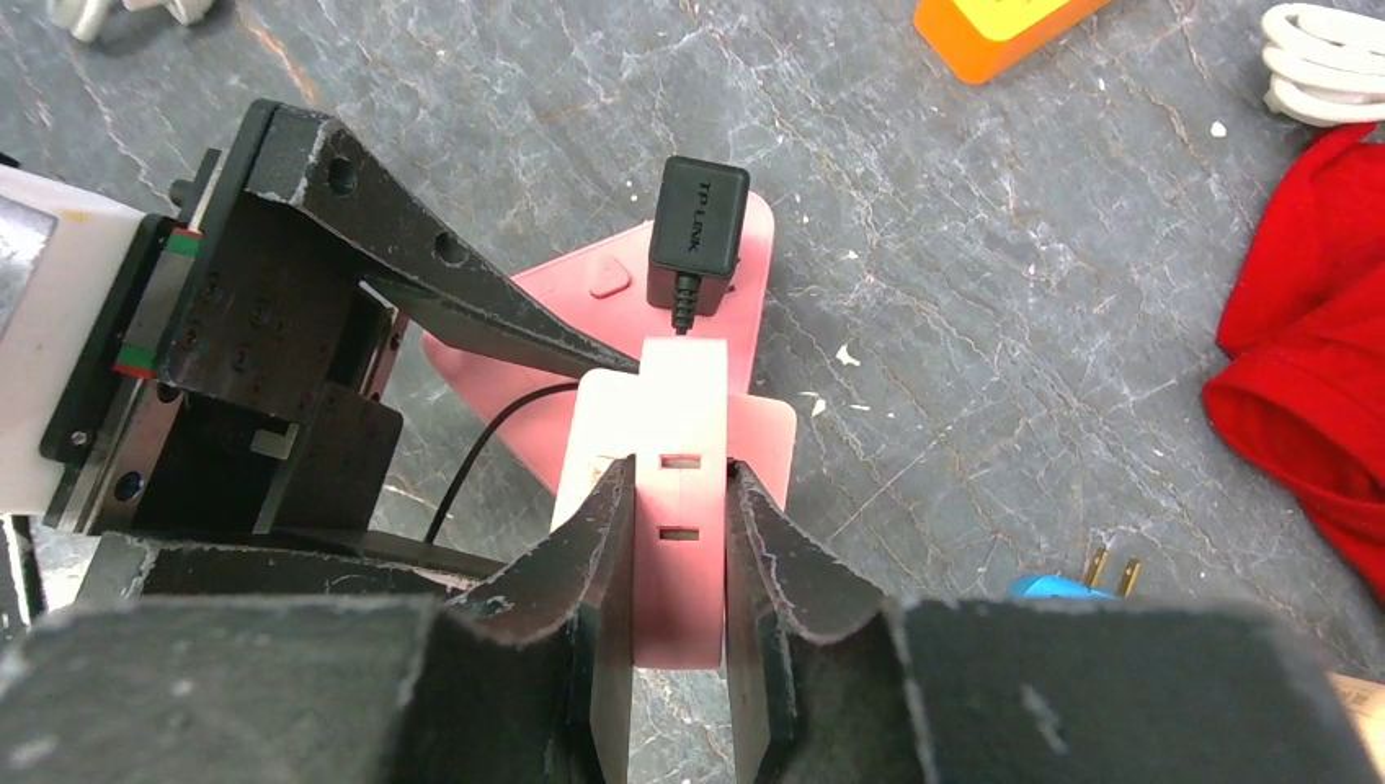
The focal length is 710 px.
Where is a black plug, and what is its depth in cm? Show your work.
Pixel: (704, 188)
Edge pixels: (652, 240), (737, 255)
Span in pixels = √((737 − 652)² + (255 − 240)²) = 86 px
True span ≈ 2.5 cm
Depth = focal length × true span / span in pixels = 710 × 2.5 / 86 = 20.6 cm
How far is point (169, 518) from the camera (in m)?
0.154
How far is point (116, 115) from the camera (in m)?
0.333
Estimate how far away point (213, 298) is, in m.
0.137
